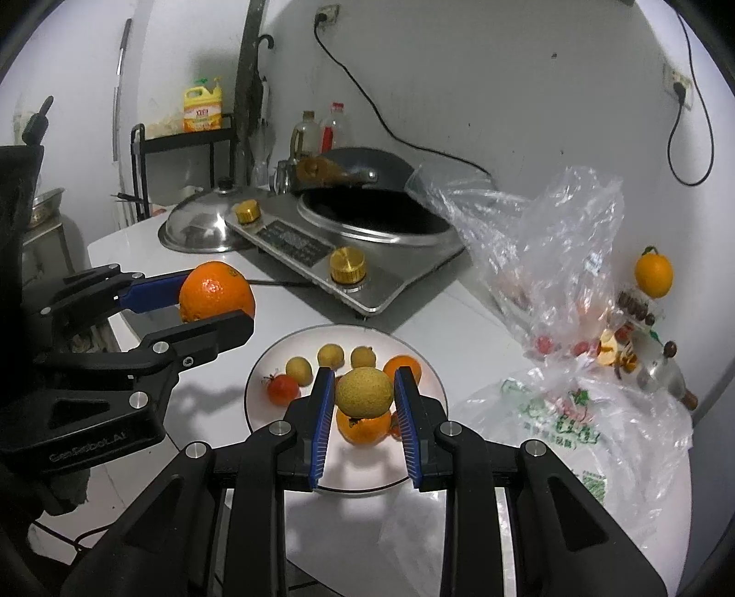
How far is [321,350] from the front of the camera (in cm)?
27.4

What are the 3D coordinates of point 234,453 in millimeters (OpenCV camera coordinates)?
(-38, 46, 69)

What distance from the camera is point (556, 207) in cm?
28.9

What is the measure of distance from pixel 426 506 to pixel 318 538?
3.48 inches

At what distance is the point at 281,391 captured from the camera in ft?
0.75

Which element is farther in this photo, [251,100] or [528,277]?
[251,100]

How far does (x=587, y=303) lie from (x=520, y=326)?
0.11 m

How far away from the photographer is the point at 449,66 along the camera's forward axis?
485 mm

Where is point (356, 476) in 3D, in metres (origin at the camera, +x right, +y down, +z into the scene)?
(-0.005, 0.136, 0.188)

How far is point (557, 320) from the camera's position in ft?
1.06

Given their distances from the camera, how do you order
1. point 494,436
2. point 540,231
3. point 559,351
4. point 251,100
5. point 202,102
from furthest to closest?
point 251,100
point 202,102
point 559,351
point 540,231
point 494,436

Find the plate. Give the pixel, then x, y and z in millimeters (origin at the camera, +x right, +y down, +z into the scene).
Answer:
(280, 358), at (-79, 56, 259)

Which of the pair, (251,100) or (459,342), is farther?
(251,100)

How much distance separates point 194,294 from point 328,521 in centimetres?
18.3

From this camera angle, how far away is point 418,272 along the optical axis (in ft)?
1.07

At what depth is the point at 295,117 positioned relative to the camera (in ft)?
2.56

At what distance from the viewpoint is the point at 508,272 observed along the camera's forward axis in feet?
1.28

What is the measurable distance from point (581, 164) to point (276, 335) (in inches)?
26.72
